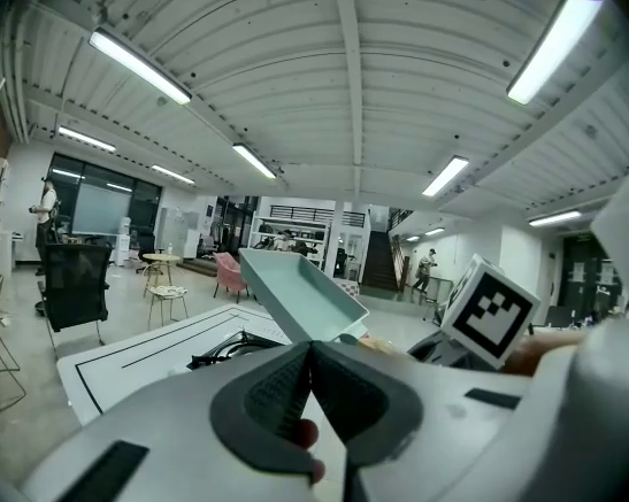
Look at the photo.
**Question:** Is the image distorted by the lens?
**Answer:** Yes, strong wide-angle distortion

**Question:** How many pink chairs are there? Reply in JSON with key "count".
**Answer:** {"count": 1}

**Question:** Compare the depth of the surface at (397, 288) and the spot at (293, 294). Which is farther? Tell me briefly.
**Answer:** Farther: the surface at (397, 288)

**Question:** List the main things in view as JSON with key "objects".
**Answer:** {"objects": ["gripper jaws", "light green tray", "black and white marker cube", "white table", "black office chair", "pink chair", "round table", "stool", "staircase", "people", "ceiling lights"]}

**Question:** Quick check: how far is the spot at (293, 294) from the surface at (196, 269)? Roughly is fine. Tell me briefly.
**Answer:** Estimated: 5.3 m.

